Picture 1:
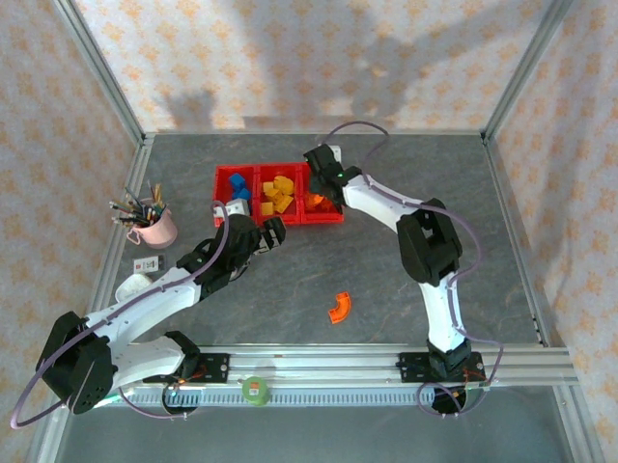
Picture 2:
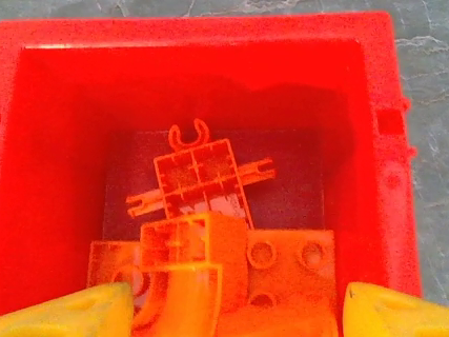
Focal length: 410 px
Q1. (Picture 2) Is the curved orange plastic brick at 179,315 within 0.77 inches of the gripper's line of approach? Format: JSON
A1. {"answer": false}

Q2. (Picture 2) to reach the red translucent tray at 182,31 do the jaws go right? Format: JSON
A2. {"answer": false}

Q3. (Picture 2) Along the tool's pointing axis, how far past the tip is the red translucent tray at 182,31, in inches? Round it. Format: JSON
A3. {"answer_in": 2}

